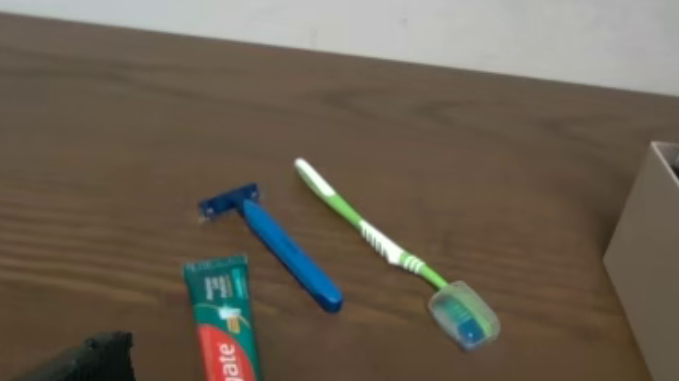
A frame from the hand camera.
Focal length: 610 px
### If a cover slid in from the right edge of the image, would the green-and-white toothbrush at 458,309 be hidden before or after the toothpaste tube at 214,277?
before

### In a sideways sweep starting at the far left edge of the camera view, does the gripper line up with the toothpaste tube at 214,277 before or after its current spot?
before

